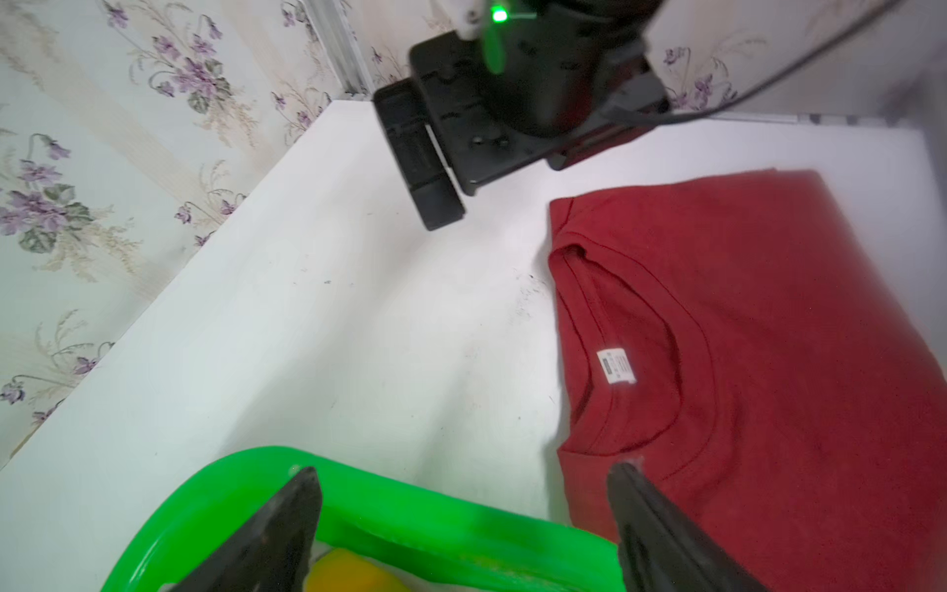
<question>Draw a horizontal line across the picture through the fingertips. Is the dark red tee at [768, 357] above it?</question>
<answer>Yes</answer>
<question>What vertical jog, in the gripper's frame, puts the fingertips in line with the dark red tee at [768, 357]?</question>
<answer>Down: 1.9 in</answer>
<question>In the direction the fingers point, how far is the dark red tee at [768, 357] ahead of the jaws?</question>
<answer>~4.6 in</answer>
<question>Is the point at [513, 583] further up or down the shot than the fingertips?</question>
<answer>Down</answer>
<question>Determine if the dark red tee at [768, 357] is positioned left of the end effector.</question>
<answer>No</answer>
